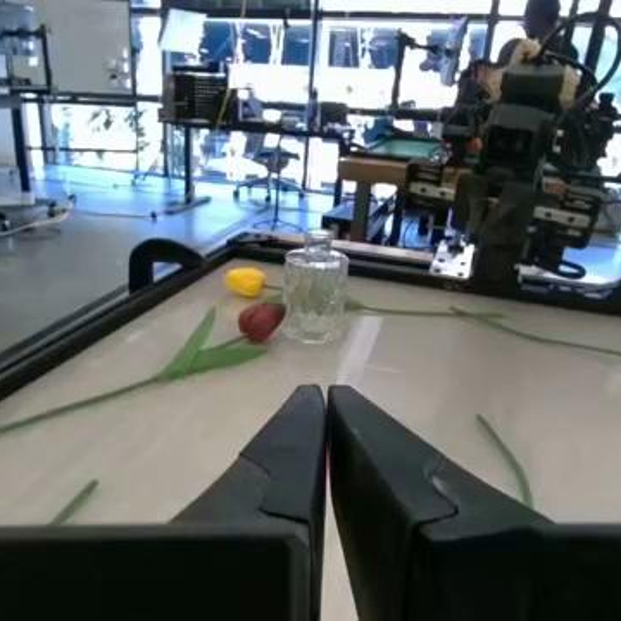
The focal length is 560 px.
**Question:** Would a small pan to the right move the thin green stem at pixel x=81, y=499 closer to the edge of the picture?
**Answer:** Yes.

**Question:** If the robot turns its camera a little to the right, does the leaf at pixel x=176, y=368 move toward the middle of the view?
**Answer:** No.

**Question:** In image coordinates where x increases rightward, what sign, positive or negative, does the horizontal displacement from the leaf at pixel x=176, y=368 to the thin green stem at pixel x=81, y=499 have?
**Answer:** Negative.

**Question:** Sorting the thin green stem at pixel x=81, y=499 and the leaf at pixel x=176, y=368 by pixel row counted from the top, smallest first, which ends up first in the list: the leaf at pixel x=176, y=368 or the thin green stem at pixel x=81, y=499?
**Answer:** The leaf.

